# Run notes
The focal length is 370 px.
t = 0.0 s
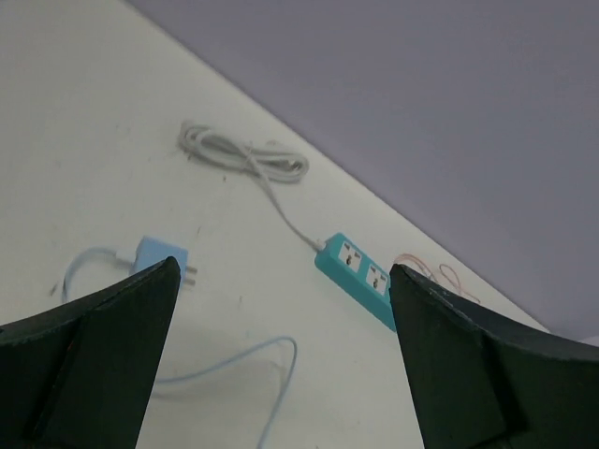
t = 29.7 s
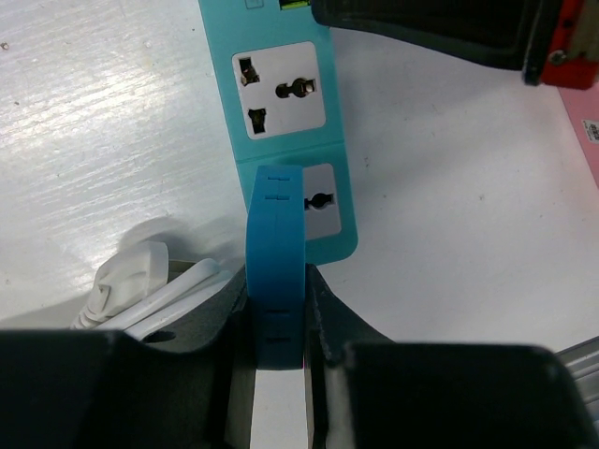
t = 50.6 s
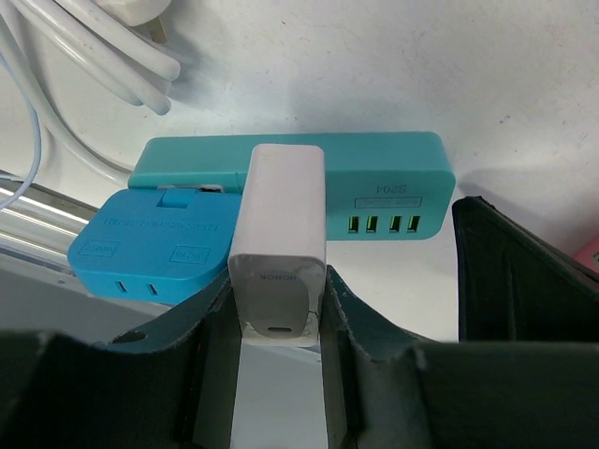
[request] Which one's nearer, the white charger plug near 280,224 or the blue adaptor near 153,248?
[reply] The white charger plug is closer to the camera.
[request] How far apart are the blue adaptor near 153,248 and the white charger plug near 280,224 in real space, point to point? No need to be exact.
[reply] About 6 centimetres apart.
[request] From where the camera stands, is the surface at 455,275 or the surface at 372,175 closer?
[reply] The surface at 372,175 is closest.
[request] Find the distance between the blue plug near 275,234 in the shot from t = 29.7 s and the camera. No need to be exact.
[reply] 11 centimetres, roughly.
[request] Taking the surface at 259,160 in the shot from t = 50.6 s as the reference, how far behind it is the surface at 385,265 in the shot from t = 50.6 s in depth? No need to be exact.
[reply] I'd say 13 centimetres.
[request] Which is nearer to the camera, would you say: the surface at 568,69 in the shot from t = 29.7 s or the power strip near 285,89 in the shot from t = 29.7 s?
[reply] Pretty sure it's the surface at 568,69 in the shot from t = 29.7 s.
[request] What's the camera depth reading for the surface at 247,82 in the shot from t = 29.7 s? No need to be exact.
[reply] It's roughly 15 centimetres from the lens.
